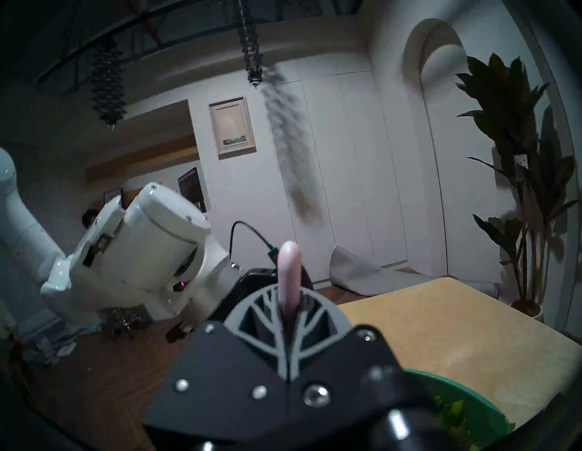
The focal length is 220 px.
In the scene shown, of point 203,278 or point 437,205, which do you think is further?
point 437,205

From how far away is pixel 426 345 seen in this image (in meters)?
0.329

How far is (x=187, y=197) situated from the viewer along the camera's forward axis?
2.470 m

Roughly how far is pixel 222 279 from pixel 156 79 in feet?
9.416

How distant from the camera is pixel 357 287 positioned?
209.2 cm

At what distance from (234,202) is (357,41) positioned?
223.4 cm

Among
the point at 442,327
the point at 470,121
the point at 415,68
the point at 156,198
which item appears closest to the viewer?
the point at 156,198

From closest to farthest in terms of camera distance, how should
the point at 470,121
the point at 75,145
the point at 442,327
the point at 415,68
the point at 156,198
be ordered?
the point at 156,198, the point at 442,327, the point at 470,121, the point at 415,68, the point at 75,145

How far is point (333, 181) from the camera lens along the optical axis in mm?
2297

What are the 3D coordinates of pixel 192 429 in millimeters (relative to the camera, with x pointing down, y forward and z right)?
(50, 44, -23)

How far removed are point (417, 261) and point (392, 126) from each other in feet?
4.704

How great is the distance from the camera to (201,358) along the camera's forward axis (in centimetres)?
6.5

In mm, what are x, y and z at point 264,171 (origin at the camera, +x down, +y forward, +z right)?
(-563, 2279, -245)

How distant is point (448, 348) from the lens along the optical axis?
12.07 inches

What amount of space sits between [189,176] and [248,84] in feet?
3.887

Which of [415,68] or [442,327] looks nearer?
[442,327]

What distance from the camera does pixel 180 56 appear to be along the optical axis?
6.845 feet

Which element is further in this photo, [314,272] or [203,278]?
[314,272]

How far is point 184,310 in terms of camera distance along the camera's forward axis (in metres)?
0.194

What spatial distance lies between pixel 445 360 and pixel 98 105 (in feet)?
8.154

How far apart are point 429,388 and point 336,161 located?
2.280 metres

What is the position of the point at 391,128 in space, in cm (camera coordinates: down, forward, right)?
(-101.0, 217.3, 107.1)

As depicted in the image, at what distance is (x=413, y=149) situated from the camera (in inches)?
75.92
